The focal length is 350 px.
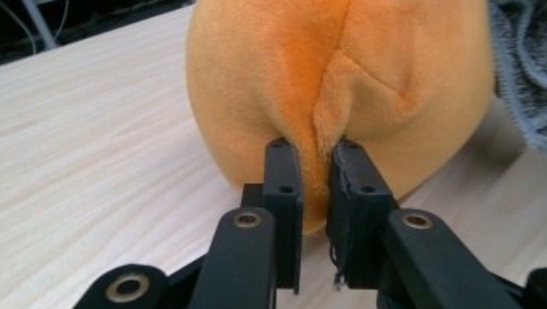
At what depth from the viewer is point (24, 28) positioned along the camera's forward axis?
157.8cm

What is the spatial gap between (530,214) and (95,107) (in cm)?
27.2

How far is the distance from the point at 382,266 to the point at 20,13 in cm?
196.6

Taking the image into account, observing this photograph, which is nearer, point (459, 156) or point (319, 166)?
point (319, 166)

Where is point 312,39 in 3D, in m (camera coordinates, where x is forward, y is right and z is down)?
(0.104, 0.012, -0.034)

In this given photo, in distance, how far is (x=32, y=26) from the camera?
1.59 meters

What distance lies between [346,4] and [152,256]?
13.3cm

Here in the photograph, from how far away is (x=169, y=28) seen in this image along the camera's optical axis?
1.135 ft

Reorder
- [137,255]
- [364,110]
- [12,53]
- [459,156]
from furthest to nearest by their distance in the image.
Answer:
[12,53], [459,156], [137,255], [364,110]

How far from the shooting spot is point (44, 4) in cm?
158.3

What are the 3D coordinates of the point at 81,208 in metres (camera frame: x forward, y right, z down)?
(0.184, -0.100, 0.028)

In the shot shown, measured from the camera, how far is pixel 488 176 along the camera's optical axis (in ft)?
0.59

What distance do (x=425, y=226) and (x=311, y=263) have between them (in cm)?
9.2

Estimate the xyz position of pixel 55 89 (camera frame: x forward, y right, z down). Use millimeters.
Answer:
(274, -170, -51)

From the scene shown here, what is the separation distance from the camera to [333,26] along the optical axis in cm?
10.4

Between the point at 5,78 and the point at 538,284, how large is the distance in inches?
14.44

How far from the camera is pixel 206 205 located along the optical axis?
180 mm

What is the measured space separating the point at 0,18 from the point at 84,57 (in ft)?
5.59

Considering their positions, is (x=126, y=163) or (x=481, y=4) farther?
(x=126, y=163)

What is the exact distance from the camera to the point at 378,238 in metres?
0.07

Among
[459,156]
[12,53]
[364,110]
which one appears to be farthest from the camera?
[12,53]

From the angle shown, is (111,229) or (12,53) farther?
(12,53)

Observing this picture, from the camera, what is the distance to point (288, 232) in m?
0.08
